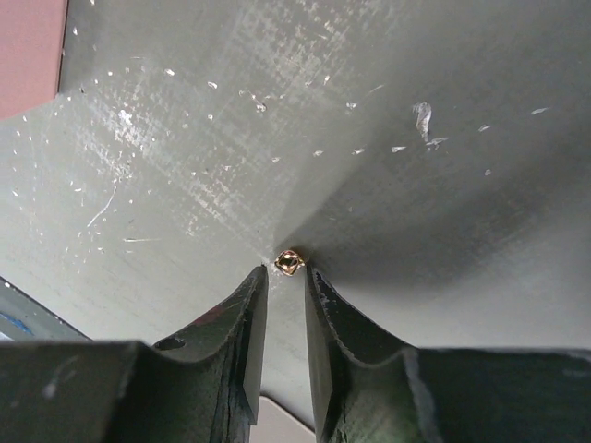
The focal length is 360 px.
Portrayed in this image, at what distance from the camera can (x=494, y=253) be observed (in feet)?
0.37

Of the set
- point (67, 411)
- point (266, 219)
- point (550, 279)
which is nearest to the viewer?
point (67, 411)

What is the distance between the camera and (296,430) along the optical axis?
0.24 metres

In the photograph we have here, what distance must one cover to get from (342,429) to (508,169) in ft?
0.26

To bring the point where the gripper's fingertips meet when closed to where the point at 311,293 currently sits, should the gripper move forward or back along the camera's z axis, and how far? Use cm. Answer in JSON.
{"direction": "back", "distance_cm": 2.5}

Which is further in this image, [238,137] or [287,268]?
[287,268]

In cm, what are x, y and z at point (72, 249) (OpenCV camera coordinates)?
(-13.6, 1.5, 21.8)

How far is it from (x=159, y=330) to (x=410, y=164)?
8.12 inches

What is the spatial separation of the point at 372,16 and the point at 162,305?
0.628 ft

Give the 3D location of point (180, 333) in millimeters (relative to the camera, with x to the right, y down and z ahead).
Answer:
(-26, 24, 81)

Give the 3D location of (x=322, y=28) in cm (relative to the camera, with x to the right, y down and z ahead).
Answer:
(0.7, -5.1, 9.3)

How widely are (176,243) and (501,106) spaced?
0.14m

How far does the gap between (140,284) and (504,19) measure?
20.8 cm

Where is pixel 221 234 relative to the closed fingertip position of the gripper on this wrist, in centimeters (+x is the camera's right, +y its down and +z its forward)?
(-2.9, -1.6, 0.9)

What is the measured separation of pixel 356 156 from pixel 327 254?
1.75 inches

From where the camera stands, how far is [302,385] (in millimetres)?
214

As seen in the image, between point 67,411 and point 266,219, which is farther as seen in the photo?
point 266,219

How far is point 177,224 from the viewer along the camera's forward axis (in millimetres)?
165

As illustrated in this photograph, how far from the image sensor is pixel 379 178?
0.370 ft

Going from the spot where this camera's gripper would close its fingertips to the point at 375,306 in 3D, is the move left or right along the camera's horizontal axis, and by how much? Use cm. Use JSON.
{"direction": "right", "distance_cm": 3.7}

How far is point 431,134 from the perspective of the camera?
0.10m

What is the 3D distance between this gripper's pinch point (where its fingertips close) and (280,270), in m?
0.009

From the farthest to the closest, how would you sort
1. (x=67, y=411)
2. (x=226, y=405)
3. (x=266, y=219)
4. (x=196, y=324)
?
(x=266, y=219), (x=196, y=324), (x=226, y=405), (x=67, y=411)

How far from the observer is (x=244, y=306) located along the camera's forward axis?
0.321 ft

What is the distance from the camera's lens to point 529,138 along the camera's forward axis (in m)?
0.09

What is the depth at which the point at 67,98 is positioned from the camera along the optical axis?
5.61 inches

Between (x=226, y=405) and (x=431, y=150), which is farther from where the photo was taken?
(x=431, y=150)
